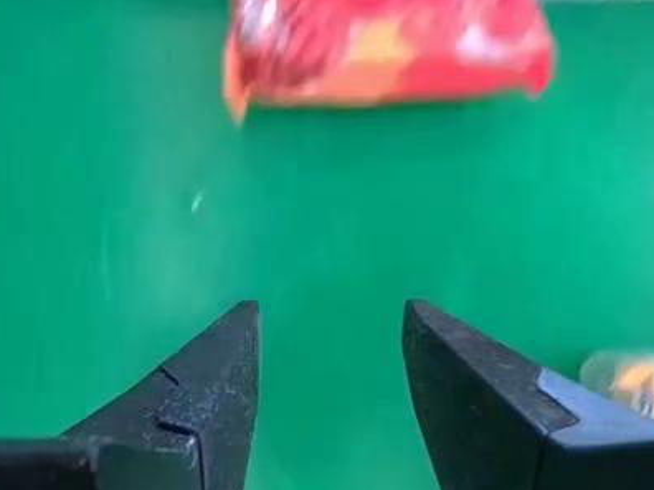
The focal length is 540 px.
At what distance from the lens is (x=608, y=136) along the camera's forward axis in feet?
0.741

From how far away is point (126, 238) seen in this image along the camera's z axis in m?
0.206

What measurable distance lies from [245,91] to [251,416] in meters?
0.144

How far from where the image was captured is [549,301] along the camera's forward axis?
21.7 centimetres

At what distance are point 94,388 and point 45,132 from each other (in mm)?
102

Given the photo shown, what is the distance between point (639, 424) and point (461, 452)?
1.07 inches

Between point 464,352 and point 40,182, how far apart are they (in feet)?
0.608

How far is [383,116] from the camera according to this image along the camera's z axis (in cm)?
21.9

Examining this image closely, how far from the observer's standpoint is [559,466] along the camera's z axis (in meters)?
0.060

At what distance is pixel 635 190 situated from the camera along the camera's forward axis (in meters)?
0.224

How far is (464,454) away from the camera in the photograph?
0.270 feet

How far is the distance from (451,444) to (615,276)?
0.165 metres

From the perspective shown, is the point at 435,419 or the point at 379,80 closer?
the point at 435,419

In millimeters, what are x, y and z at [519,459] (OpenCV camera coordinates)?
(24, 26, 68)

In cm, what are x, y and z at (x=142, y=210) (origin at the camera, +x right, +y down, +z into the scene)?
(-7.2, -1.4, 20.7)

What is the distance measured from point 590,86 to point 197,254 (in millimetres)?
174

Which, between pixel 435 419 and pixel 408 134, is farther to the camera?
pixel 408 134

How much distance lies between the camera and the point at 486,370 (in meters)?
0.077

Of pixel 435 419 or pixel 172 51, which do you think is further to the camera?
pixel 172 51

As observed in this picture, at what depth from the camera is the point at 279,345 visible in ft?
0.677

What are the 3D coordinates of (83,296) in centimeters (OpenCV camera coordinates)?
(-9.4, 2.0, 20.2)
